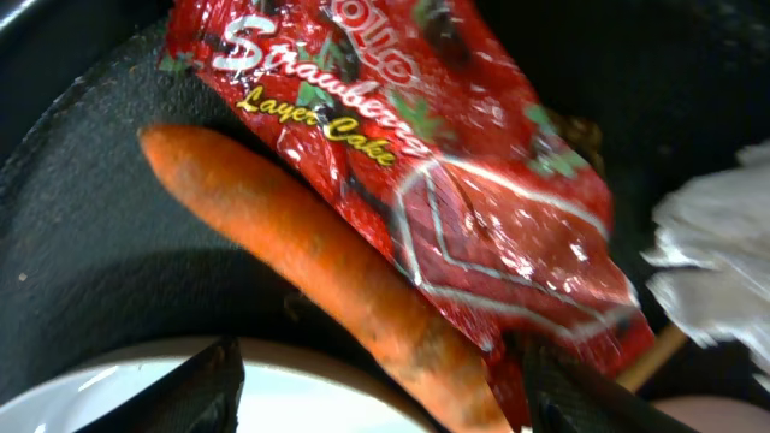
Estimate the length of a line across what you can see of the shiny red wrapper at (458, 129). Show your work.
Actual size ≈ 5.2 cm
Edges: (355, 227), (519, 71)
Size in the image = √((519 - 355)² + (227 - 71)²) = 226 px
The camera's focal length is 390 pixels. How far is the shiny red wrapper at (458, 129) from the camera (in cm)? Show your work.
Depth = focal length × actual size / size in the image = 390 × 5.2 / 226 = 9.0 cm
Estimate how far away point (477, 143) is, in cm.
8.4
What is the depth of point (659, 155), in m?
0.114
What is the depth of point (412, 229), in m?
0.096
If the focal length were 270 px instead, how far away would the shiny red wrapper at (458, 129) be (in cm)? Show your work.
Depth = focal length × actual size / size in the image = 270 × 5.2 / 226 = 6.2 cm
